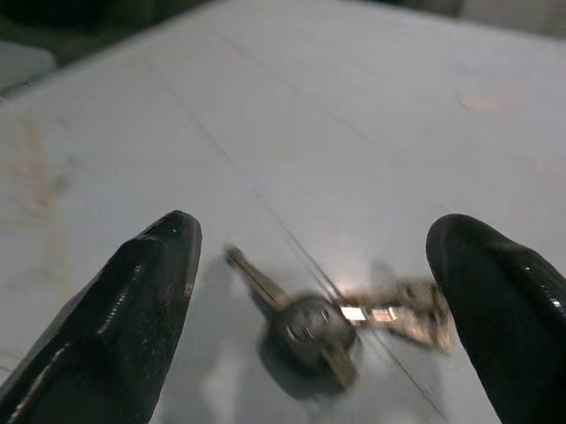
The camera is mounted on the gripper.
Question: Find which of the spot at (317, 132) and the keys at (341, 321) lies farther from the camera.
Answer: spot at (317, 132)

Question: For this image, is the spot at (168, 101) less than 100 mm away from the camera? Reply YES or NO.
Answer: NO

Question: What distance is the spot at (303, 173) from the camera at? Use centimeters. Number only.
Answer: 23.3

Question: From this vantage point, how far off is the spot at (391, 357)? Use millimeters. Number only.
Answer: 140

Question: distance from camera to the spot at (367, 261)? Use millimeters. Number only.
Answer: 180

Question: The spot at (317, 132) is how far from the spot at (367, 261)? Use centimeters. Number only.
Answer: 12.9

